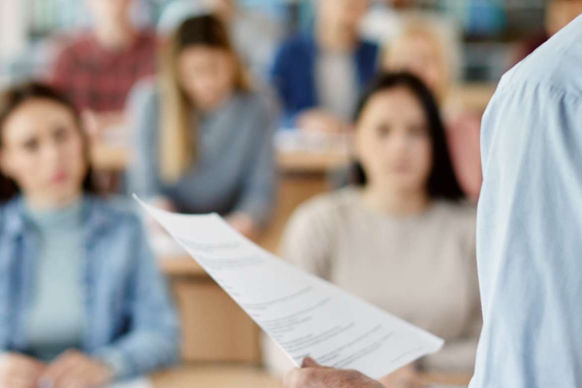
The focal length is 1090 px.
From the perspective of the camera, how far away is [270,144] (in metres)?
4.03

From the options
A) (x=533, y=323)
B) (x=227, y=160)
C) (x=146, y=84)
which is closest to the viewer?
(x=533, y=323)

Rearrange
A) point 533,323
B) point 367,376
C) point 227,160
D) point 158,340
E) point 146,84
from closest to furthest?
point 533,323 → point 367,376 → point 158,340 → point 227,160 → point 146,84

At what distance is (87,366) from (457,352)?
85cm

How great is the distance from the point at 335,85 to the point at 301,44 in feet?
0.93

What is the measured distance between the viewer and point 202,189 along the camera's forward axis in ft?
13.3

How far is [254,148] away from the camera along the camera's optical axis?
158 inches

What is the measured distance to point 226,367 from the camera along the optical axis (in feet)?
8.37

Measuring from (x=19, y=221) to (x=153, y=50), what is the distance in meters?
3.11

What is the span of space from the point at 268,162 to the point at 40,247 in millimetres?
1473

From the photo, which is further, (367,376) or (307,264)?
(307,264)

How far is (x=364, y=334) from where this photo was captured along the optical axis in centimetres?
133

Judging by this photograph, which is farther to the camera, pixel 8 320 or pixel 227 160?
pixel 227 160

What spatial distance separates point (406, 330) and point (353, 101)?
455cm

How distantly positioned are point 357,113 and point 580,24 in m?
1.90

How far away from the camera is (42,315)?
2616 mm

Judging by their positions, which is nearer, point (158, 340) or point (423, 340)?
point (423, 340)

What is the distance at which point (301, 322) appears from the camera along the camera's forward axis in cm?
127

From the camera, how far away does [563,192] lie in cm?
91

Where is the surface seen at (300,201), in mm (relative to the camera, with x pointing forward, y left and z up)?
(4770, -41, -33)

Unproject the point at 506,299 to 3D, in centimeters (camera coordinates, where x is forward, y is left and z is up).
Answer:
(92, -18, -9)

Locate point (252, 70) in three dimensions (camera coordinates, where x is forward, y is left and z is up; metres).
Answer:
(6.47, 0.23, 0.74)

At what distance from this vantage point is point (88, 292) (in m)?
2.62
